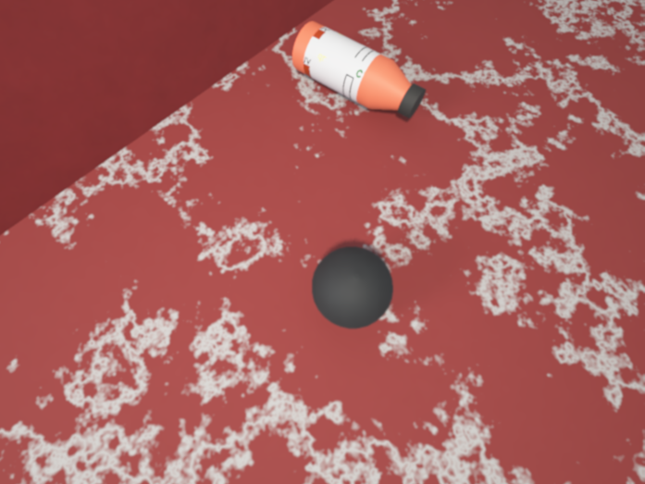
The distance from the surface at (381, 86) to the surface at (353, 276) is 199 millimeters.
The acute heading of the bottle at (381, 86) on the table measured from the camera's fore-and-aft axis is 58°.
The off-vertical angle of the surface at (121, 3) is 0°.
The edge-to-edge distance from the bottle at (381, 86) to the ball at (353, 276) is 155 millimeters.
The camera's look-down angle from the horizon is 69°.
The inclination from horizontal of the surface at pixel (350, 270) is 11°.
